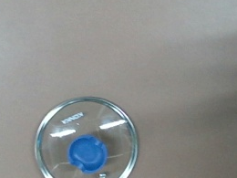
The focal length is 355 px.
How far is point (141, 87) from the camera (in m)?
0.60
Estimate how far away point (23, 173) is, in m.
0.61
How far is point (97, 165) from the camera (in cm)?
55.2
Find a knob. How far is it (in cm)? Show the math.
Location: (87, 152)
Edges: (72, 143), (103, 164)
Size in pixels = sqrt((103 - 72)^2 + (164 - 143)^2) = 37 px
Actual size ≈ 6.0 cm
Depth = focal length * actual size / size in pixels = 355 * 6.0 / 37 = 57.6 cm
